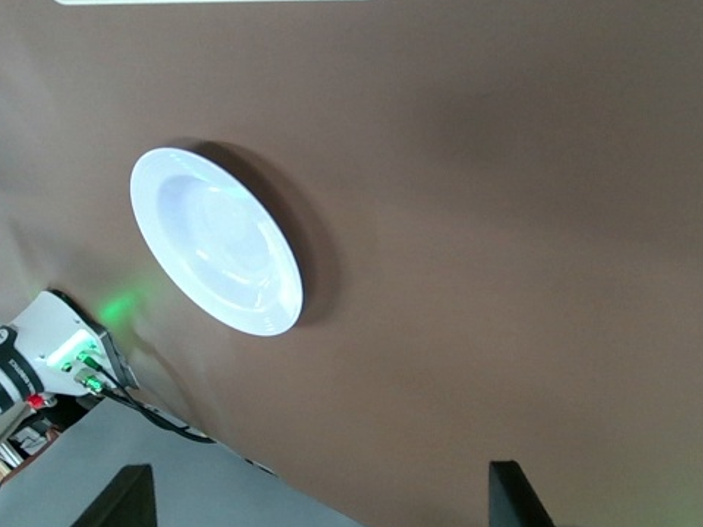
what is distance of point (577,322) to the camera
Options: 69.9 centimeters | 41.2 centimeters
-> 41.2 centimeters
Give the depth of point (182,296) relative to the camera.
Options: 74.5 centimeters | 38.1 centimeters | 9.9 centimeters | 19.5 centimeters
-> 74.5 centimeters
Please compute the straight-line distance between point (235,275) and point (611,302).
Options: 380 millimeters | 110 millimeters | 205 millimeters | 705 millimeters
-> 380 millimeters
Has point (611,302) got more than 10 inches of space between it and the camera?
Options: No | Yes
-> Yes
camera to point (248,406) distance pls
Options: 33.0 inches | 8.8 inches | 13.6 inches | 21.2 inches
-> 33.0 inches
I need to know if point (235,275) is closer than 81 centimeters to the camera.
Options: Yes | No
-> Yes
